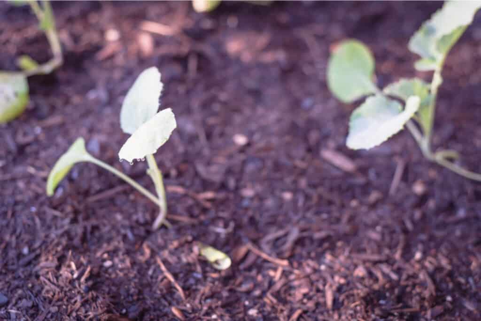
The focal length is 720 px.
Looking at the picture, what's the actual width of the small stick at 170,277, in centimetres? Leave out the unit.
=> 0.2
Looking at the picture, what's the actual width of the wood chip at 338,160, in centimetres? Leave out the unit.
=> 0.6
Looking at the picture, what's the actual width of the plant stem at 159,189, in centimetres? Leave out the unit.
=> 0.3
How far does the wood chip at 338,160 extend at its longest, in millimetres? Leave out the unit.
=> 19
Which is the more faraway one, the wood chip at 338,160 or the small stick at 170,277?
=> wood chip
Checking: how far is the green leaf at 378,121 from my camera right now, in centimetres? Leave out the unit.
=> 28.5
